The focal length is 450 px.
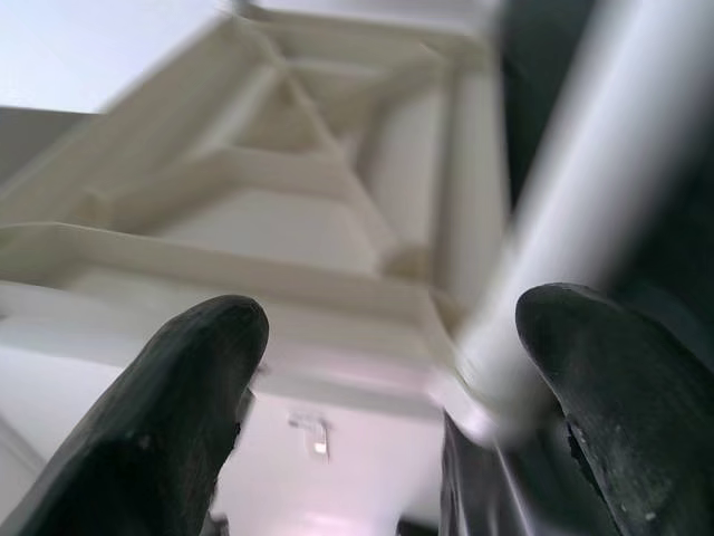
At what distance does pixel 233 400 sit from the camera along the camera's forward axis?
82 mm

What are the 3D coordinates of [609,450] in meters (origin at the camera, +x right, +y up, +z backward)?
(0.039, -0.029, -0.069)

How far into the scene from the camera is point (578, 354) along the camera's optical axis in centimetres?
8.0

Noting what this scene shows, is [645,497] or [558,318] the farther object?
[558,318]

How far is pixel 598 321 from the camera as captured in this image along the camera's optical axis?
77 mm

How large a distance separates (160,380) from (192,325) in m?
0.014

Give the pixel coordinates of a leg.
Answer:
(580, 190)

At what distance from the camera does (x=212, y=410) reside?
0.234ft

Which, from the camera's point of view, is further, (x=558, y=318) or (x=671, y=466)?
(x=558, y=318)

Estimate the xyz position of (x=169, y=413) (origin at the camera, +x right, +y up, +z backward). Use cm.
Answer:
(-2.6, -2.1, -6.1)

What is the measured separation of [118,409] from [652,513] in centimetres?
7.3

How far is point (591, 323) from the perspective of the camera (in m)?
0.078

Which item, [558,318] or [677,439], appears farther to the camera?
[558,318]

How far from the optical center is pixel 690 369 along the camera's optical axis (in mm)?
62

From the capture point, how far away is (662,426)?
0.195ft

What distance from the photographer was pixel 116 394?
0.063m

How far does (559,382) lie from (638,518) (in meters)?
0.026
